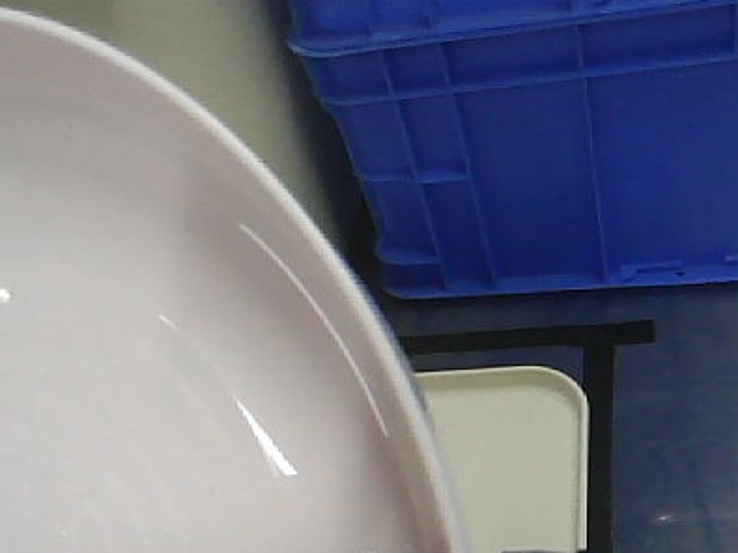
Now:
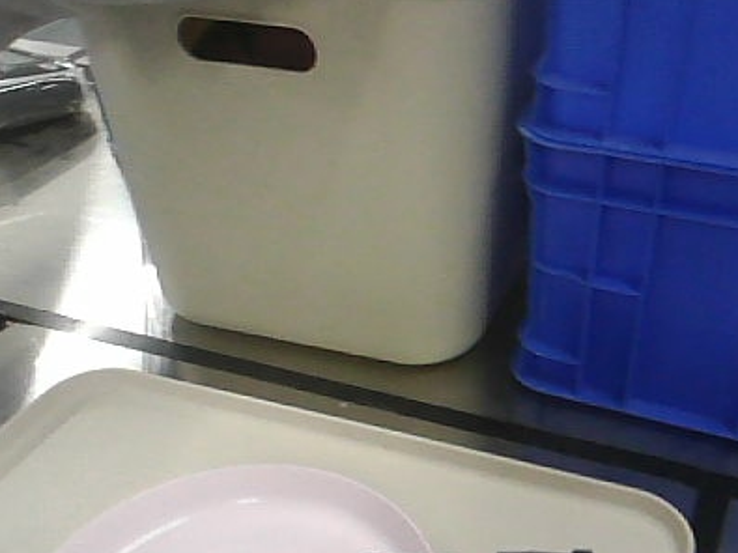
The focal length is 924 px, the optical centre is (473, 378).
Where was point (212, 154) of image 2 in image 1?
hidden
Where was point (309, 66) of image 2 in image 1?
hidden
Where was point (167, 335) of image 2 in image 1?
hidden
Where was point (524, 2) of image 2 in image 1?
out of view
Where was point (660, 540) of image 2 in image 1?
[556, 409]
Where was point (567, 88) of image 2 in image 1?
out of view
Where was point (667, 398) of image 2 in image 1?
[532, 269]
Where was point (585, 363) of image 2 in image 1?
[444, 259]
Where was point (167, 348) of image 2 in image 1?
hidden
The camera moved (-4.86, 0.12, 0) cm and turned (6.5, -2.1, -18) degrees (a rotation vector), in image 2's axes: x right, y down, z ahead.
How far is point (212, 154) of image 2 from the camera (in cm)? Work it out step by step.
In image 1: hidden, so can't triangulate
Depth by eye ≈ 50.7 cm
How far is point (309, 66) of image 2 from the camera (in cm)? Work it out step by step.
In image 1: hidden, so can't triangulate
Depth by eye ≈ 46.6 cm
